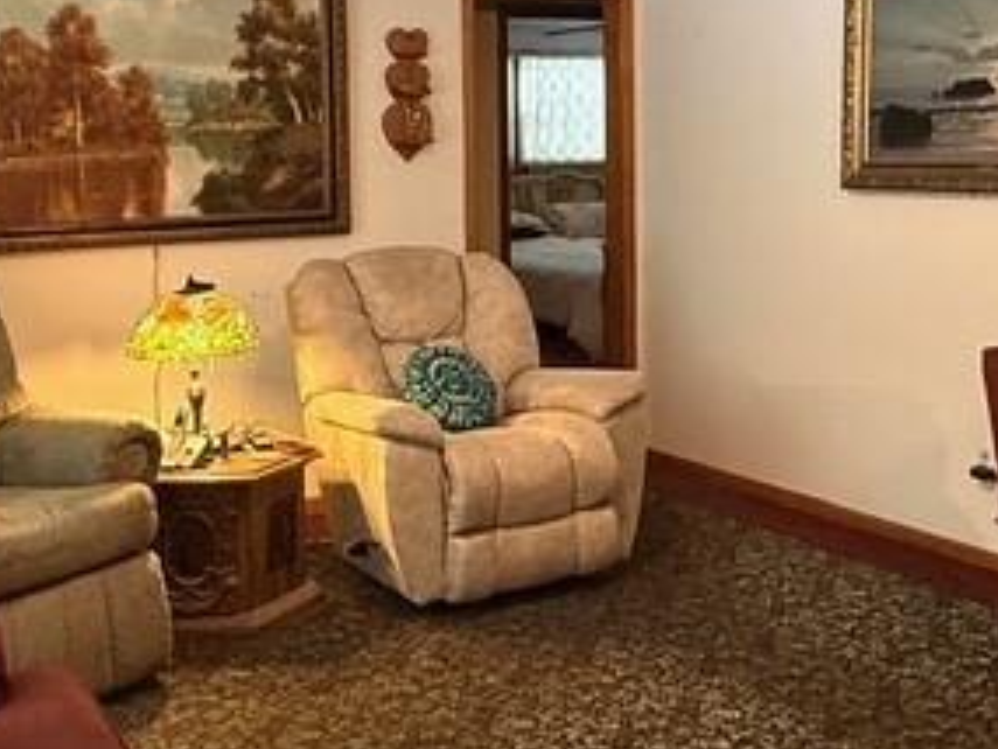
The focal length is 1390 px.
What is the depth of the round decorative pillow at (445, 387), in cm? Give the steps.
Edges: (400, 388), (500, 388)
Actual span ≈ 32.5 cm
Apparent span = 500 - 400 = 100 px
Depth = focal length × actual span / apparent span = 1390 × 32.5 / 100 = 451.8 cm
